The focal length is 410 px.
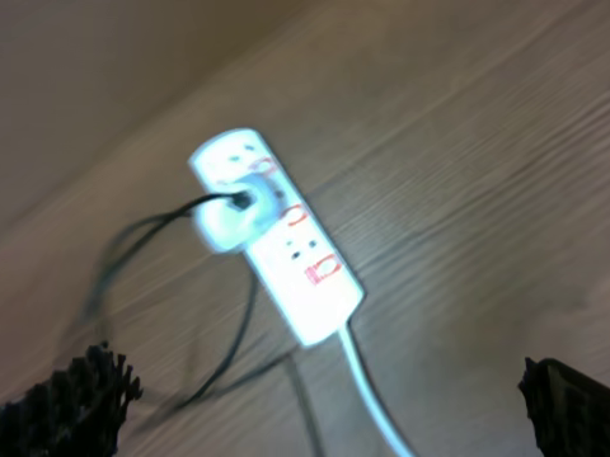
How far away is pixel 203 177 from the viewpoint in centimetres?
39.5

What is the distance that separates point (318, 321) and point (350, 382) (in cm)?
6.4

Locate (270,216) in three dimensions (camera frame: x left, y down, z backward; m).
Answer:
(0.028, -0.010, -0.349)

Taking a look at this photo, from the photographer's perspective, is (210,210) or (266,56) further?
(266,56)

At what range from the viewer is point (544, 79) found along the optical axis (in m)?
0.355

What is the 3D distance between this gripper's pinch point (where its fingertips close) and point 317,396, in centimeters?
29.4

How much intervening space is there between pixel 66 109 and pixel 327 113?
237 mm

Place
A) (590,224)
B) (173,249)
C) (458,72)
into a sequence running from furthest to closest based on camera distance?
(173,249)
(458,72)
(590,224)

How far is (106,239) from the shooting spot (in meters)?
0.439

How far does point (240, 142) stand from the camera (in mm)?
389

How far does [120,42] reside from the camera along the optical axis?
354mm

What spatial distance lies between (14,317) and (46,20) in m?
0.307

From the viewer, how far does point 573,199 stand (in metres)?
0.340

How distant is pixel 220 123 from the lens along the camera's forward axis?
1.401 ft

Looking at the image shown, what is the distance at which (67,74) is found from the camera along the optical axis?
0.355 m

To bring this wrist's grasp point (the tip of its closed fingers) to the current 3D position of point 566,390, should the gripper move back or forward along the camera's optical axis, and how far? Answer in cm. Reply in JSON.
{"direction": "back", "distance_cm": 1.7}

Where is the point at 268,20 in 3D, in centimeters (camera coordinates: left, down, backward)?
(3.6, -21.1, -42.0)

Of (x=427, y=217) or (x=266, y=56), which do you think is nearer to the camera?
(x=427, y=217)

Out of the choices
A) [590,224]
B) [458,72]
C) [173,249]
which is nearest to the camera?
[590,224]

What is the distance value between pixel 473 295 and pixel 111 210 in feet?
1.205

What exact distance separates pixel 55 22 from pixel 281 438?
0.380m

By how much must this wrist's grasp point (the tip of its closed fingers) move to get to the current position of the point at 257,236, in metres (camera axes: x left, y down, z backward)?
(0.047, -0.027, -0.269)

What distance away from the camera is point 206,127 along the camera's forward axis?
16.93 inches

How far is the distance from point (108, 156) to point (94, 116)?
54mm

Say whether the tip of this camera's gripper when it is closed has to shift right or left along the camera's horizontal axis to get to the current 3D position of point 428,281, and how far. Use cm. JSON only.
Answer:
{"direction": "right", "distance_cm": 10.3}

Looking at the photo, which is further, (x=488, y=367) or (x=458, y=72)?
(x=458, y=72)

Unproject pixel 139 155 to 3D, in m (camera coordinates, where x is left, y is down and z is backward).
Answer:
(0.173, -0.077, -0.444)
